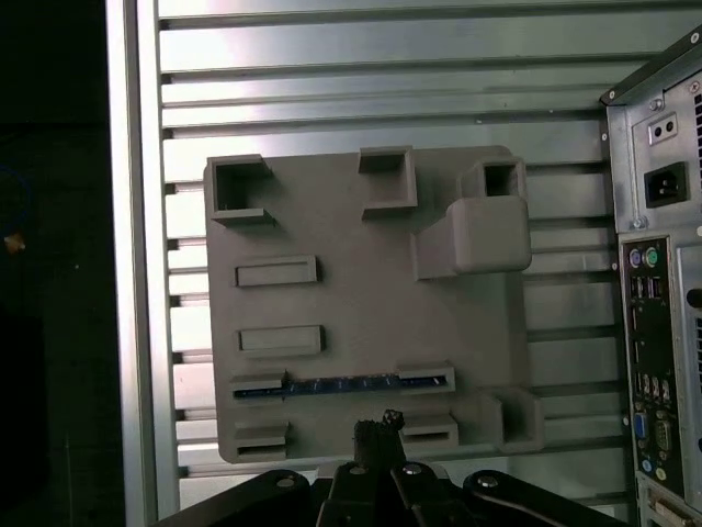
Tell me the distance from the camera to the spot at 63,46. (in mm) 1130
The spot at 234,393 to the spot at 399,374, how far in mm? 105
Tell me the distance between the spot at 274,187 and the spot at 256,222. (in mm) 30
Is the spot at 53,31 more distant from the camera than 500 mm? Yes
